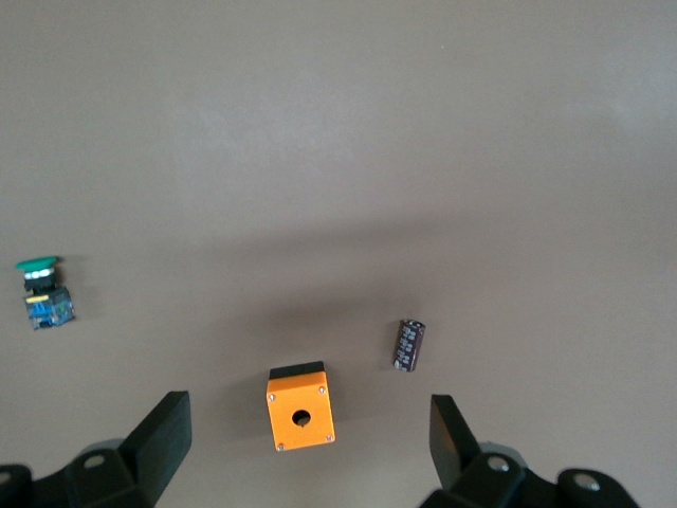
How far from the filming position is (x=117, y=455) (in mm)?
112

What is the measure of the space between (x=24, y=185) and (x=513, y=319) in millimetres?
626

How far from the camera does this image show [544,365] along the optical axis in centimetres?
58.2

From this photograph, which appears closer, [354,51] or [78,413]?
[354,51]

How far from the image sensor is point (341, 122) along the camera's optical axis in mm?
483

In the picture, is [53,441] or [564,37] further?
[53,441]

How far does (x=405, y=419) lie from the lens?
57.5 cm

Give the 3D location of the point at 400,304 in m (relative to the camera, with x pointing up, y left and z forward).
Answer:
(-0.064, -0.078, 0.538)

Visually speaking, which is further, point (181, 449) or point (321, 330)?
point (321, 330)

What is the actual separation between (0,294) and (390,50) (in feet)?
1.777

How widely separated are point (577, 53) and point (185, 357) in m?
0.617

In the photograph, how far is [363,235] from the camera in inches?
20.24

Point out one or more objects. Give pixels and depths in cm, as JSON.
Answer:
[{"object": "orange box", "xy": [298, 407], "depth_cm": 48.3}, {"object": "green button", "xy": [41, 292], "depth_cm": 45.4}]

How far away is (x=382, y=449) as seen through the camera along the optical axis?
22.85 inches

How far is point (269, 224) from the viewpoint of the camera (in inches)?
19.62

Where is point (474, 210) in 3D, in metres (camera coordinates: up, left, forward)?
(0.058, -0.170, 0.523)

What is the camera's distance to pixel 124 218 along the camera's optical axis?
0.478m

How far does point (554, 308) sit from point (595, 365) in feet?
0.383
